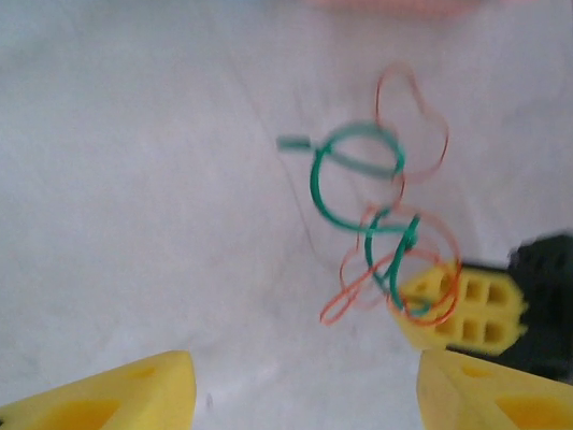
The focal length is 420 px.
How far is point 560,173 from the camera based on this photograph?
0.540 meters

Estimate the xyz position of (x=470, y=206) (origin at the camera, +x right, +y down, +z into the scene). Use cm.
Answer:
(18.9, -0.8, 42.6)

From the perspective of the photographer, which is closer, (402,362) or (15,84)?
(15,84)

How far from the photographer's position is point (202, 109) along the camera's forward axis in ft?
0.880

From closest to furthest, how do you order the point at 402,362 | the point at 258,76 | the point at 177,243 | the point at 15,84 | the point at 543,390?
the point at 543,390
the point at 15,84
the point at 177,243
the point at 258,76
the point at 402,362

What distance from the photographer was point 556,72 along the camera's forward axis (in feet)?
1.750

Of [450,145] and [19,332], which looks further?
[450,145]

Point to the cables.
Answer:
(378, 223)

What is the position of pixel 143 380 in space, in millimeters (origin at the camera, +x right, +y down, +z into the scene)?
(-26, 30, 78)

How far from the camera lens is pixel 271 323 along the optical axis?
0.296 metres

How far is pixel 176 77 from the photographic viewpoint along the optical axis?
0.259 m

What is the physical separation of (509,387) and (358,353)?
0.927 ft

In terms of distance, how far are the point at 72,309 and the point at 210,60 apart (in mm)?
168

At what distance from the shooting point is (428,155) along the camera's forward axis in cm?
38.9

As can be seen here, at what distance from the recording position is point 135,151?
24.6 cm

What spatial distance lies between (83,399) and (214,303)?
7.96 inches

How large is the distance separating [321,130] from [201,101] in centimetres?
9.6

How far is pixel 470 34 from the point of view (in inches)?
16.82
